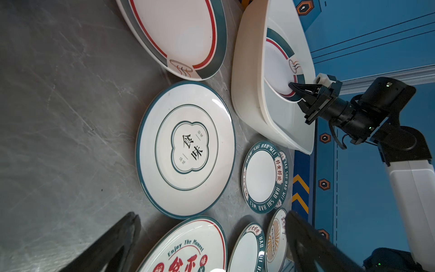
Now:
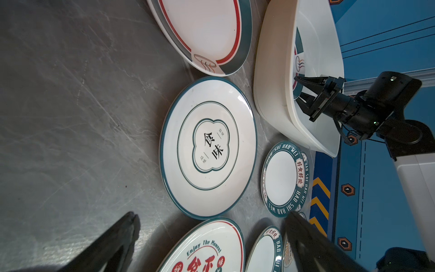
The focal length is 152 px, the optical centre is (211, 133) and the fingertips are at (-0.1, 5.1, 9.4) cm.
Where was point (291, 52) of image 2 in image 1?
[262, 58]
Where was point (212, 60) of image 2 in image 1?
[188, 65]
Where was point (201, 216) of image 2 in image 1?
[181, 215]
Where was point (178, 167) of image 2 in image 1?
[156, 169]
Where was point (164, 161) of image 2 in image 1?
[141, 163]
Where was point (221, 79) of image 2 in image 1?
[198, 83]
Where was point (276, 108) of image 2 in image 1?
[252, 110]
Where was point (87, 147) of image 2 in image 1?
[59, 152]
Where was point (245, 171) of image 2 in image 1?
[225, 171]
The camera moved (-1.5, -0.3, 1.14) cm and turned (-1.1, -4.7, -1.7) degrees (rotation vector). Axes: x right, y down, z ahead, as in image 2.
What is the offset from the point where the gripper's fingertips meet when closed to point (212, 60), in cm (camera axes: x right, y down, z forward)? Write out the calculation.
Match in image 1: (188, 65)
Lens distortion: small
Without the rotation = (188, 65) rotated by (1.1, 4.7, 1.7) degrees = (203, 62)
Shift in x = 203 − 212 = -9 px, too small to triangulate
Estimated depth ≈ 24.1 cm
Right of the camera ≈ 0.1 cm
Down from the camera ≈ -10.8 cm
Offset = (right, down, depth) − fingertips = (0.1, -10.8, 24.1) − (-0.1, 5.1, 9.4) = (0.2, -15.9, 14.7) cm
Between the fingers? no
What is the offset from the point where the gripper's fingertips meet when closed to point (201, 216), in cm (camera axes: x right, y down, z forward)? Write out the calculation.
Match in image 1: (181, 215)
Lens distortion: small
Without the rotation = (181, 215) rotated by (1.1, 4.7, 1.7) degrees = (192, 210)
Shift in x = 192 − 201 = -9 px, too small to triangulate
Estimated depth ≈ 21.7 cm
Right of the camera ≈ -1.5 cm
Down from the camera ≈ 11.0 cm
Offset = (right, down, depth) − fingertips = (-1.5, 11.0, 21.7) − (-0.1, 5.1, 9.4) = (-1.4, 5.9, 12.3) cm
Between the fingers? no
